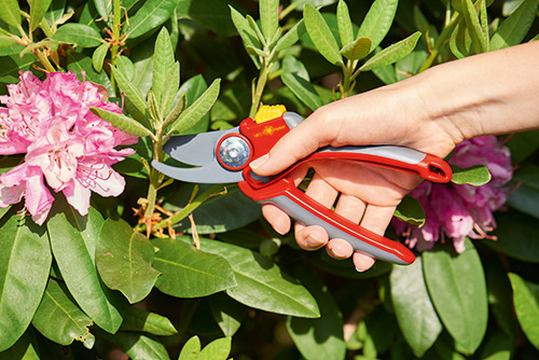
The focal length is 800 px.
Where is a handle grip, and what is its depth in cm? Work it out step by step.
Position in the image: (327, 221)
Edge pixels: (238, 182), (411, 262)
Size in the image = sqrt((411 - 238)^2 + (262 - 182)^2) = 191 px
Real size ≈ 13.0 cm
Distance from the camera = focal length * real size / size in the image = 800 * 13.0 / 191 = 54.5 cm
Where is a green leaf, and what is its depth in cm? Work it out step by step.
Position in the image: (81, 261)
Edge pixels: (58, 196), (108, 331)
Size in the image = sqrt((108 - 58)^2 + (331 - 196)^2) = 144 px
Real size ≈ 9.6 cm
Distance from the camera = focal length * real size / size in the image = 800 * 9.6 / 144 = 53.3 cm
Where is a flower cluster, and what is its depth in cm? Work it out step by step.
Position in the image: (461, 198)
Edge pixels: (418, 249), (507, 148)
Size in the image = sqrt((507 - 418)^2 + (249 - 148)^2) = 135 px
Real size ≈ 11.0 cm
Distance from the camera = focal length * real size / size in the image = 800 * 11.0 / 135 = 65.2 cm
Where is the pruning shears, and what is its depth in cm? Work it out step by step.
Position in the image: (281, 185)
Edge pixels: (167, 142), (447, 181)
Size in the image = sqrt((447 - 167)^2 + (181 - 142)^2) = 283 px
Real size ≈ 19.5 cm
Distance from the camera = focal length * real size / size in the image = 800 * 19.5 / 283 = 55.1 cm
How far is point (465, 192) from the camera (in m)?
0.64
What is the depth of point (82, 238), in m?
0.54
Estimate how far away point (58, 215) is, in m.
0.55
